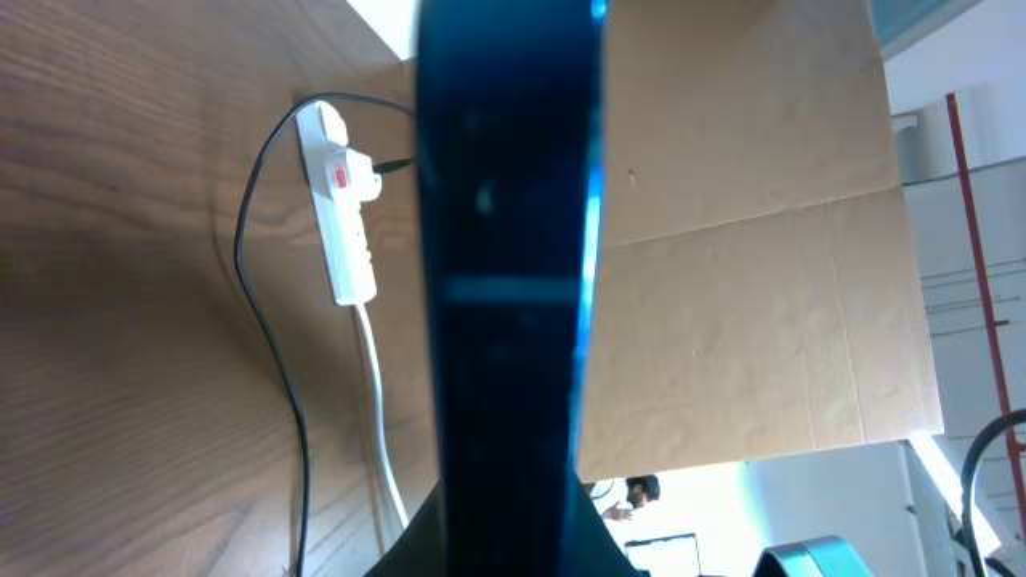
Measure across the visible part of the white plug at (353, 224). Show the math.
Real size ≈ 20.3 cm
Edges: (327, 104), (370, 298)
Apparent size = sqrt((370 - 327)^2 + (298 - 104)^2) = 199 px
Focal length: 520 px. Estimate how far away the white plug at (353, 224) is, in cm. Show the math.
Depth = focal length * real size / apparent size = 520 * 20.3 / 199 = 53.0 cm
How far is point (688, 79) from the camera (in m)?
0.854
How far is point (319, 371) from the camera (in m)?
0.473
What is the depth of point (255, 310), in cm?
39.7
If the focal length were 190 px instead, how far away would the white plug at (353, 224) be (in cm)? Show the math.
Depth = focal length * real size / apparent size = 190 * 20.3 / 199 = 19.4 cm
